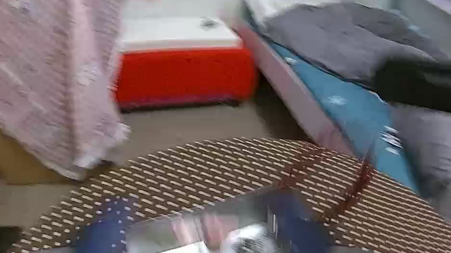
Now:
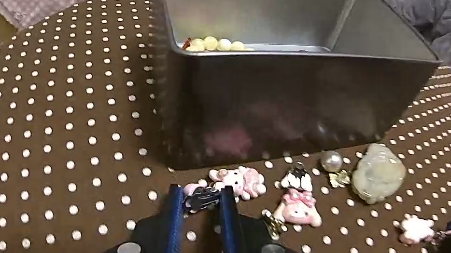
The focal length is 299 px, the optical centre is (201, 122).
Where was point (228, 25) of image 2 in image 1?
[185, 237]
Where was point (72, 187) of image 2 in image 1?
out of view
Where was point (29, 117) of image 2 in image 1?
out of view
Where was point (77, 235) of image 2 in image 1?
out of view
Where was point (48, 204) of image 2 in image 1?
out of view
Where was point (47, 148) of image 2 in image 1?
out of view
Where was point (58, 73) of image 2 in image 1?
out of view
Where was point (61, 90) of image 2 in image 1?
out of view
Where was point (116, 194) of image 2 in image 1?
out of view
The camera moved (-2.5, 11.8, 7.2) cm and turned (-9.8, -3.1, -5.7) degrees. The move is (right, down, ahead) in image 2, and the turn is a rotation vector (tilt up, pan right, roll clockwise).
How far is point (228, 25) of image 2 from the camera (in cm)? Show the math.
In image 1: (185, 237)
Lens distortion: too large to triangulate
Depth by eye ≈ 18.5 cm
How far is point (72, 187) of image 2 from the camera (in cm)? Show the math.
In image 1: out of view, so can't triangulate
Depth by eye ≈ 12.3 cm
